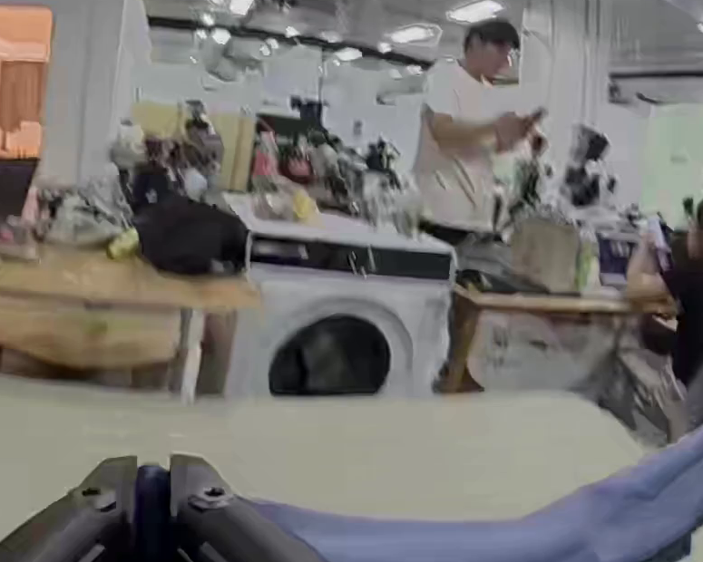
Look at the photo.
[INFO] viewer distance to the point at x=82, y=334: 1.32 m.
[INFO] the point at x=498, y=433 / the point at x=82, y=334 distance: 1.11 m.
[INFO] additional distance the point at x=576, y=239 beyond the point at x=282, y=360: 0.21 m.
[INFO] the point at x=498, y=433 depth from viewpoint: 1.06 m.
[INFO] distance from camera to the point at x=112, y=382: 1.22 m.
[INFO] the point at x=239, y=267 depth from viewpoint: 1.22 m.
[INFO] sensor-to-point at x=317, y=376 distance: 1.42 m.
